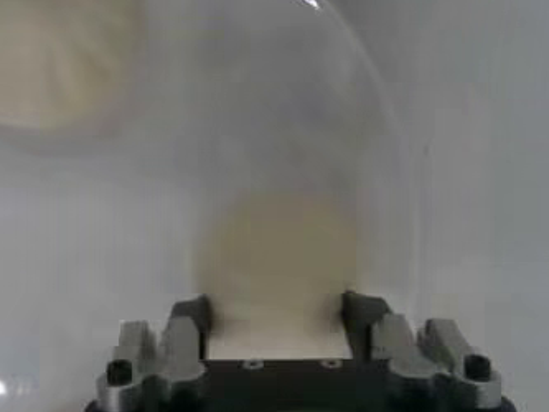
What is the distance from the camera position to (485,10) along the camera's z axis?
0.272 m

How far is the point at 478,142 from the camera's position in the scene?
277 millimetres

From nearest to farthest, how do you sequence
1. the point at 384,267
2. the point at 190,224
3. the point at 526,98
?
the point at 190,224 < the point at 384,267 < the point at 526,98

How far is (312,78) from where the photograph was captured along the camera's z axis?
0.767 ft

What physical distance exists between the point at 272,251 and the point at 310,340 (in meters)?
0.039

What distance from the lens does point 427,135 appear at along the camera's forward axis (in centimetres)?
26.7

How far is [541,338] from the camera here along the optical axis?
301mm

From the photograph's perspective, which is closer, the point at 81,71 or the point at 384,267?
the point at 81,71

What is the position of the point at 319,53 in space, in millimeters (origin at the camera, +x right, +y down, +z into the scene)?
(19, -65, 231)

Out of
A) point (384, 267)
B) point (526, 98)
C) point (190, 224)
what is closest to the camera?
point (190, 224)

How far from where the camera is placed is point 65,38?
0.205 metres

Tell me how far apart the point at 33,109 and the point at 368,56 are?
14.6 centimetres

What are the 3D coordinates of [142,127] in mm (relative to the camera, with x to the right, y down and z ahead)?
(-55, -32, 222)

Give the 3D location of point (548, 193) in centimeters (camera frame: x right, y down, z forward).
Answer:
(14.6, -0.7, 29.4)

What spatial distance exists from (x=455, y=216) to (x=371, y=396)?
0.146 m

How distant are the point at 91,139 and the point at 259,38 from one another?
8.1 cm

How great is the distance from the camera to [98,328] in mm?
226

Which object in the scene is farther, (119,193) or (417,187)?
(417,187)

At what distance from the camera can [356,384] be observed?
0.157 metres

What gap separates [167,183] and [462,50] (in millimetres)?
160

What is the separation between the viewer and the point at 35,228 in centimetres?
21.5

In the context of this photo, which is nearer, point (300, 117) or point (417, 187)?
point (300, 117)

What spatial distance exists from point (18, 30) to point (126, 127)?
0.177 feet
